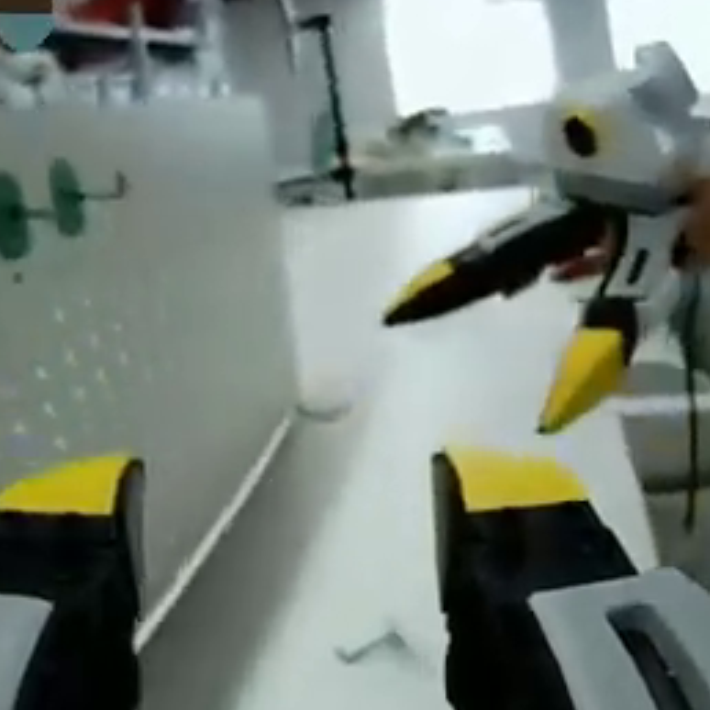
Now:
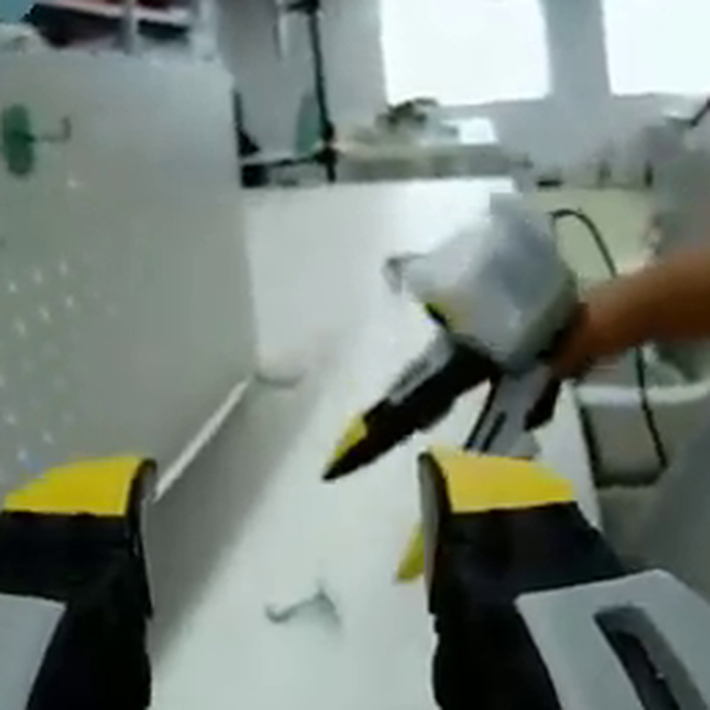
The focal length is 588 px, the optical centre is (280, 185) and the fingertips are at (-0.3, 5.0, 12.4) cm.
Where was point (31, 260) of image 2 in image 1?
[87, 322]
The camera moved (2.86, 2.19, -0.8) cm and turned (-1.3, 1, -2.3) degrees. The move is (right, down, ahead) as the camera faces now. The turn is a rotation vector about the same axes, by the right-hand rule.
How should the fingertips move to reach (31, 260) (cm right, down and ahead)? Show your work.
Same point in image 1: (87, 322)
Lens distortion: too large to triangulate
Depth ≈ 34.2 cm
Right of the camera ≈ -15.6 cm
Down from the camera ≈ 4.6 cm
From the fingertips = (right, down, depth) - fingertips = (-15.6, 4.6, 34.2) - (-0.3, 5.0, 12.4) = (-15.3, -0.4, 21.8) cm
Is that point where the fingertips would close? no
